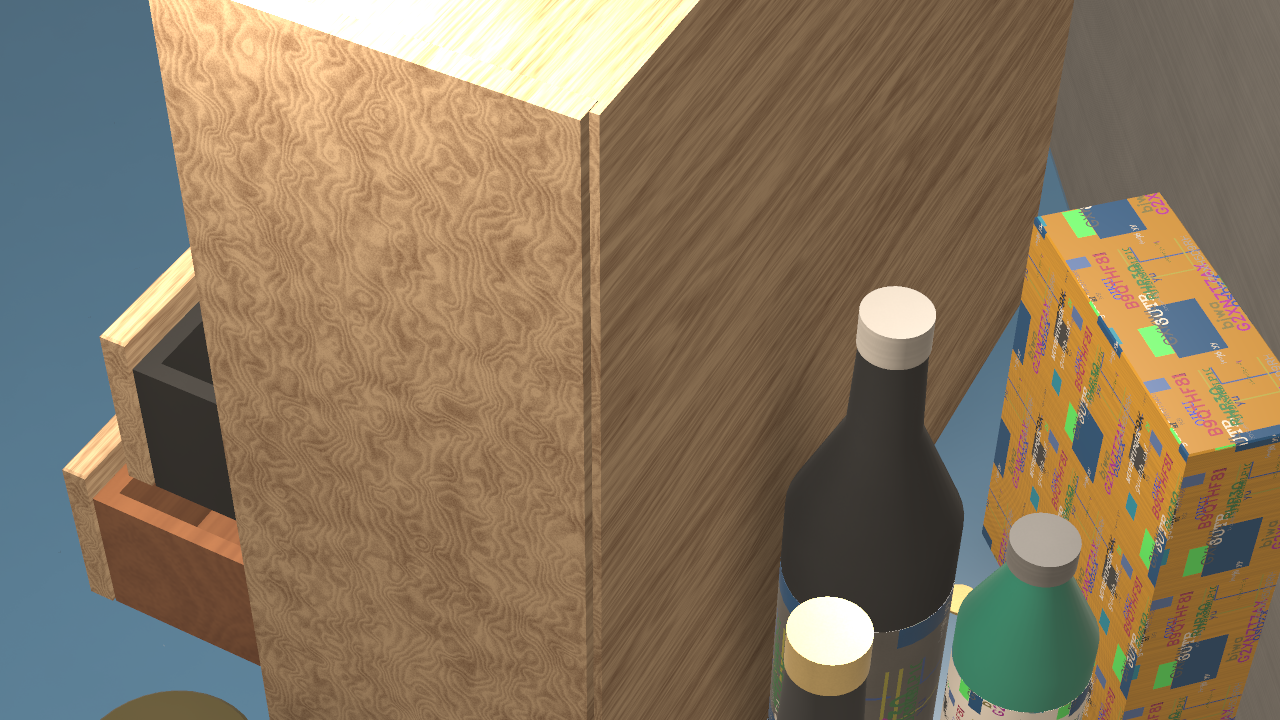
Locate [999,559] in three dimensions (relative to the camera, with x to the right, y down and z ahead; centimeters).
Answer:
(18.6, 10.3, 121.7)

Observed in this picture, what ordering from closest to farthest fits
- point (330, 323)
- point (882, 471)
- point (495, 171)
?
1. point (495, 171)
2. point (330, 323)
3. point (882, 471)

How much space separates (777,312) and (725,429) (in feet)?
0.17

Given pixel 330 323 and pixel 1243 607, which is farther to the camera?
pixel 1243 607

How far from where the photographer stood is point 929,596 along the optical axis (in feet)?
3.25

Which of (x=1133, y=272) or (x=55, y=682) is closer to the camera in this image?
(x=1133, y=272)

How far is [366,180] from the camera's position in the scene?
0.76m

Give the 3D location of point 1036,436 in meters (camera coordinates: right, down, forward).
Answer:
(0.191, 0.037, 1.133)

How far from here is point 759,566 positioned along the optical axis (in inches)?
40.85

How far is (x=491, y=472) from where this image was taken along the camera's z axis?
82.8cm

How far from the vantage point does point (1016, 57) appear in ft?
3.76

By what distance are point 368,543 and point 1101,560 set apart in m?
0.37

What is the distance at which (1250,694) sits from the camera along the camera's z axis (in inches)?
71.40

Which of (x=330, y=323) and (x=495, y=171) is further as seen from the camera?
(x=330, y=323)

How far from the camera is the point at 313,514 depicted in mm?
901

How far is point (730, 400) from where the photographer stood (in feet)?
3.00

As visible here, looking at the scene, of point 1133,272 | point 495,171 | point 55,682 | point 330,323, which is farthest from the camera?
point 55,682

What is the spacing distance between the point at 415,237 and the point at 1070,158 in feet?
5.27

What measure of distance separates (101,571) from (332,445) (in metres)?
0.23

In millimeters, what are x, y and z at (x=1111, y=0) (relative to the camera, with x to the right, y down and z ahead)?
(423, -323, 2112)

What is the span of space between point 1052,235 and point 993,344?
266 mm

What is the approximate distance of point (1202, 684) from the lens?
1100 millimetres

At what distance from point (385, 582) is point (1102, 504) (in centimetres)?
35.0
